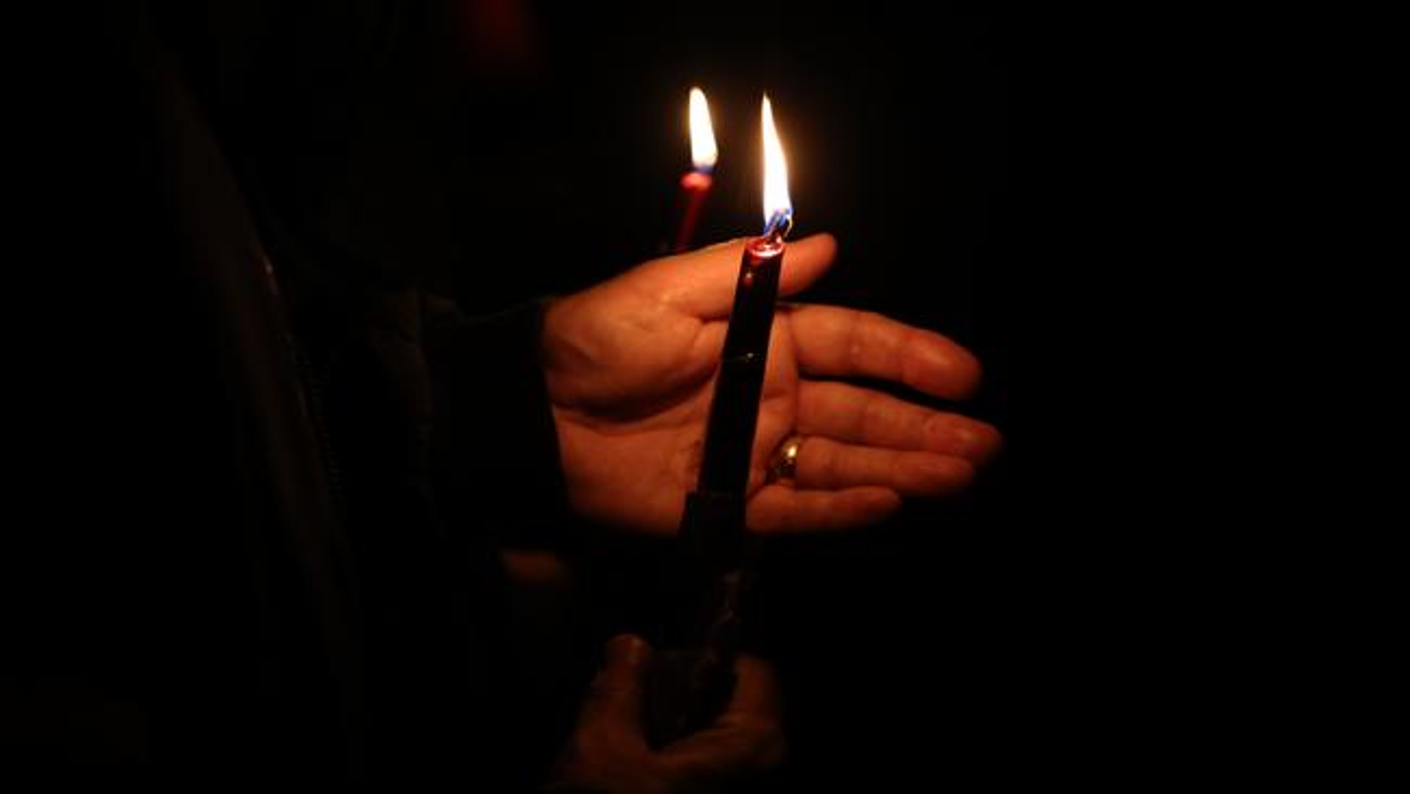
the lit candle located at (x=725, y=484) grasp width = 0.018 m
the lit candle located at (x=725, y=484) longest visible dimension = 0.240 m
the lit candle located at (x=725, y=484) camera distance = 0.354 m
